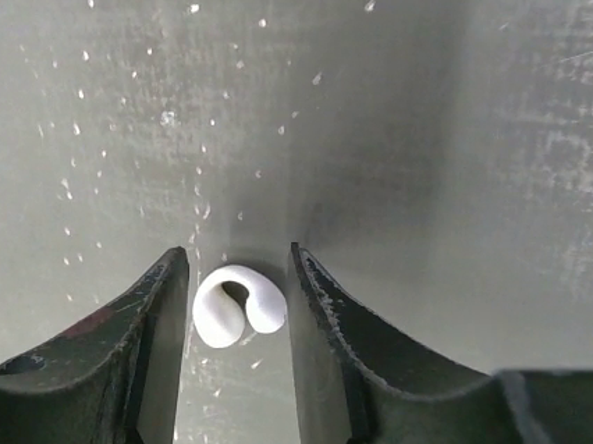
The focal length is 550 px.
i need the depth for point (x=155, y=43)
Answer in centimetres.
around 14.1cm

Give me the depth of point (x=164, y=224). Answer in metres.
around 0.167m

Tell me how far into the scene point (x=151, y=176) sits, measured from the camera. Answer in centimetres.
around 16.0cm

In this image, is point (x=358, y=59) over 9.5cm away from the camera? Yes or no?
yes

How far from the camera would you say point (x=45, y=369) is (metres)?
around 0.070m

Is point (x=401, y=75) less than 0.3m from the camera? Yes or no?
yes

